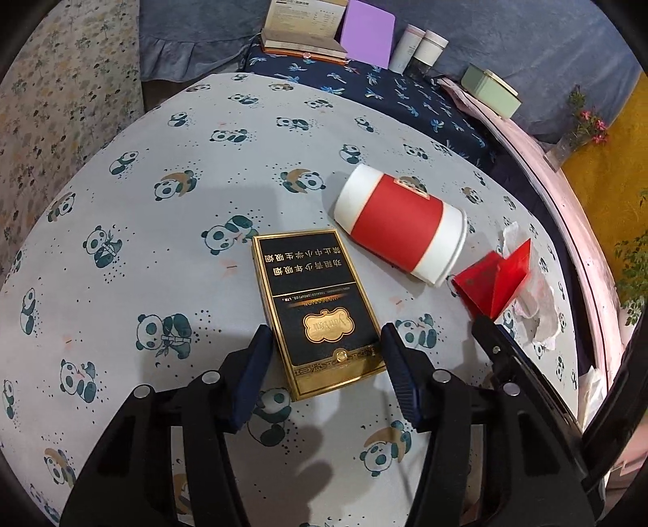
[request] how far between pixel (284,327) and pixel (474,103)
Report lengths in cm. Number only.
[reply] 82.8
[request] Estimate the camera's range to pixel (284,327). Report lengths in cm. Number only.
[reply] 11.9
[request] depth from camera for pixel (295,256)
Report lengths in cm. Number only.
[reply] 13.9
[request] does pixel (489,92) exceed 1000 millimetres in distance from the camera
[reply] Nope
